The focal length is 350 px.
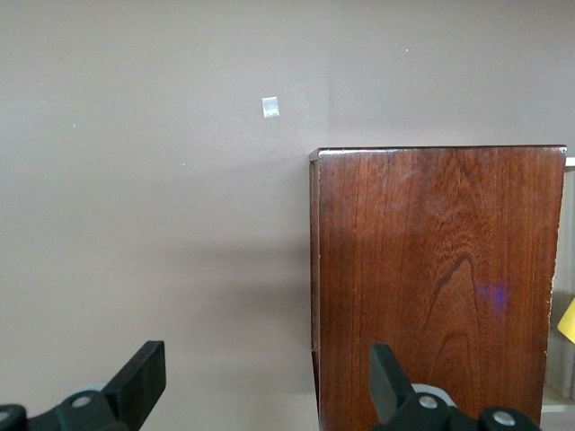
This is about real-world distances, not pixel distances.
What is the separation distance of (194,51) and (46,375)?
0.62m

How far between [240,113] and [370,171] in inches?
10.96

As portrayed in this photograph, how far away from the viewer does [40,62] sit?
0.54 meters

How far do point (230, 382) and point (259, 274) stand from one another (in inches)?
8.26

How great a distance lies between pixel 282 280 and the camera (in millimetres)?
592

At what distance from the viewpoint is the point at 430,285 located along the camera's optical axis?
0.38 m

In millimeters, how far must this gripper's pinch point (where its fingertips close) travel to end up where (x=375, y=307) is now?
242

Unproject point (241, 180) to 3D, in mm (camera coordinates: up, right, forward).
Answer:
(64, -80, 567)

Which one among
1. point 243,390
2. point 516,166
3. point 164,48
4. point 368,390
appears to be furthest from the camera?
point 243,390

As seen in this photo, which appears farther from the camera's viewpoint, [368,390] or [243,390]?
[243,390]

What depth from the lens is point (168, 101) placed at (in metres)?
0.55

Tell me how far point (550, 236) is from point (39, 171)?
28.46 inches

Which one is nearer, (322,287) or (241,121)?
(322,287)

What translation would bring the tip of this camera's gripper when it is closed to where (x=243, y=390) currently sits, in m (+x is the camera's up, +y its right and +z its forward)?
(-0.245, -0.075, 0.459)

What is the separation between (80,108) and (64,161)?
9.0 centimetres

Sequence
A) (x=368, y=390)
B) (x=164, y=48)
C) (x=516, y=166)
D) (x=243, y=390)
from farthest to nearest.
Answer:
(x=243, y=390) → (x=164, y=48) → (x=368, y=390) → (x=516, y=166)

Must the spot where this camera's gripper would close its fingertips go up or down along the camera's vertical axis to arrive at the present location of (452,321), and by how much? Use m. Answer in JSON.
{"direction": "down", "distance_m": 0.050}

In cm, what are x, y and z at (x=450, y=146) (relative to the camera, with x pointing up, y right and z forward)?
(7.5, 16.5, 35.7)

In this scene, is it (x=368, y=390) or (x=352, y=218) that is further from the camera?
(x=368, y=390)

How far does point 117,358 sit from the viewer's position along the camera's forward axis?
0.61 metres

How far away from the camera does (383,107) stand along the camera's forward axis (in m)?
0.55

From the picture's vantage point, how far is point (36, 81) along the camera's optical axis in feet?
1.78

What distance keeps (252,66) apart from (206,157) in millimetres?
159

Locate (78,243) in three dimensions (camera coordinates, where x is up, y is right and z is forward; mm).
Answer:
(-41, -357, 582)

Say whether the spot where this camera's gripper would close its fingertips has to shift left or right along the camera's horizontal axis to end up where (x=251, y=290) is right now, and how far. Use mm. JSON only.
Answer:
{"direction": "left", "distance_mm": 56}

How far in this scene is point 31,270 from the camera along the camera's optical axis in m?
0.59

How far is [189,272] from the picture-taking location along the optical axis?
0.59m
